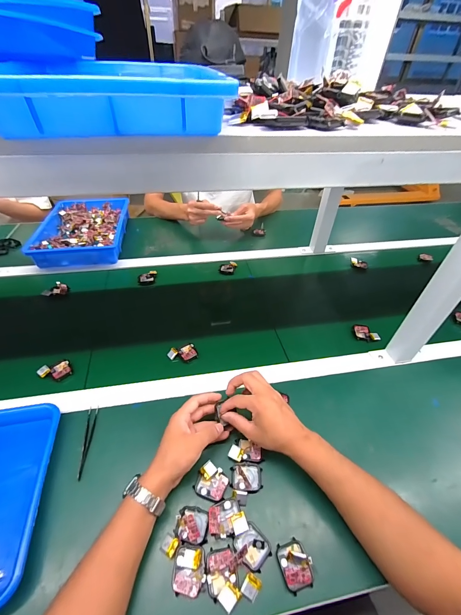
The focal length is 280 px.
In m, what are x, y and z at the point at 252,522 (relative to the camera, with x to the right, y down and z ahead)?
(0.030, 0.295, 0.380)

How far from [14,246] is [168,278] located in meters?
0.500

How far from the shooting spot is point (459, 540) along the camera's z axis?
40.1 centimetres

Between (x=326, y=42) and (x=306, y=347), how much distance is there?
1.748 ft

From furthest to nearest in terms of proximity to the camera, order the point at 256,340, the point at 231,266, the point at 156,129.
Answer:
the point at 231,266, the point at 256,340, the point at 156,129

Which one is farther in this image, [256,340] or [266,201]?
[266,201]

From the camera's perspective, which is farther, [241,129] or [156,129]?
[241,129]

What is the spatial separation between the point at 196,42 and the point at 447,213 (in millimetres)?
1008

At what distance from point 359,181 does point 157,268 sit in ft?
1.898

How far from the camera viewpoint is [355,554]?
0.359 metres

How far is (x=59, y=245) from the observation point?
79.8cm

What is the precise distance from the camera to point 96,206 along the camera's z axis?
979mm

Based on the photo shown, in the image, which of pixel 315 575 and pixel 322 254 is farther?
pixel 322 254

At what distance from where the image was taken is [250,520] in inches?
15.04

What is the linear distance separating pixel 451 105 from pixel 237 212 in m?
0.583

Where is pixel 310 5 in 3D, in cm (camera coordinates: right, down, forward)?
(12.2, -46.1, 42.1)

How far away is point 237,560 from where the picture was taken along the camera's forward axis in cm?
33.9

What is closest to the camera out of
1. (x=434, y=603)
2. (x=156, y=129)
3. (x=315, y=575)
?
(x=156, y=129)

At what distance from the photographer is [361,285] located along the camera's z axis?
80.6 cm

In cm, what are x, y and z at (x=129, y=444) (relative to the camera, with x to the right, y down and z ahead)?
(-16.9, 23.0, 46.3)

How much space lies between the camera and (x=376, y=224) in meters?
1.228

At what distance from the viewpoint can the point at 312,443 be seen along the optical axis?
0.389 metres

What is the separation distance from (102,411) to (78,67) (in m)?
0.532
